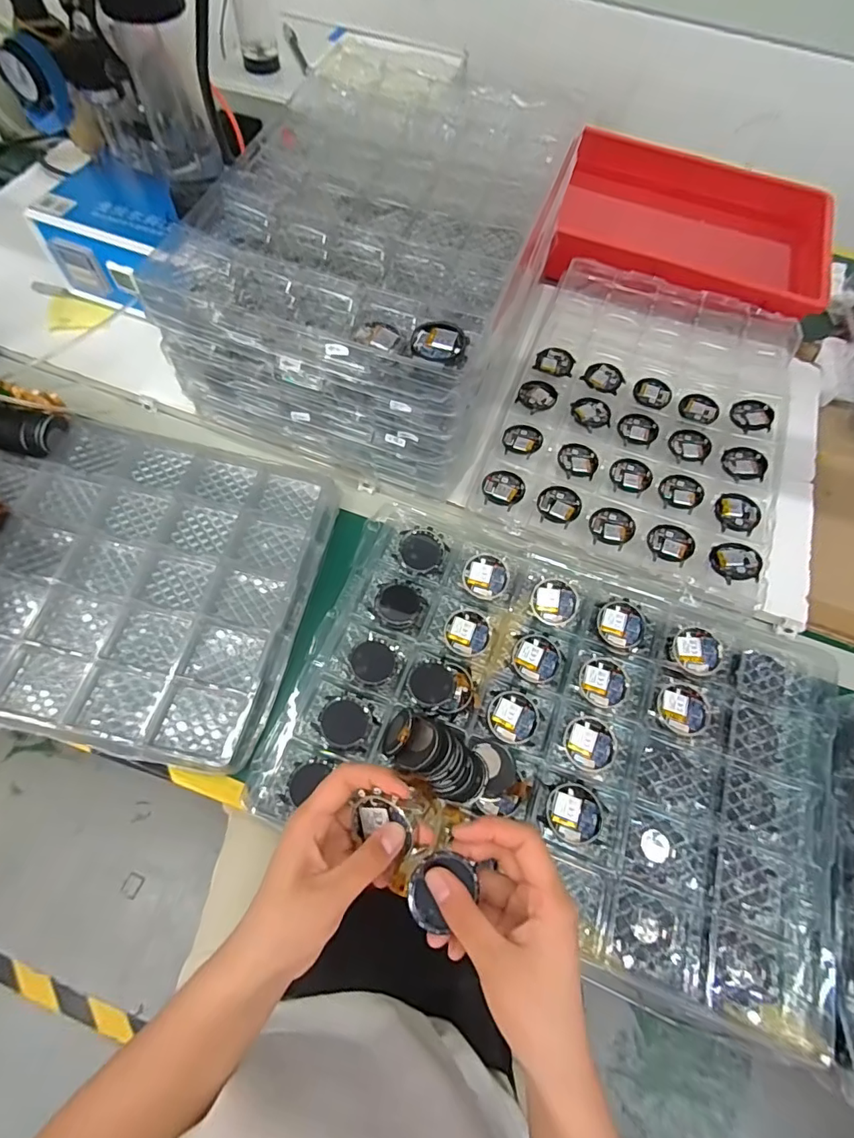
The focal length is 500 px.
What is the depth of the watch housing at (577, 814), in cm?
40.3
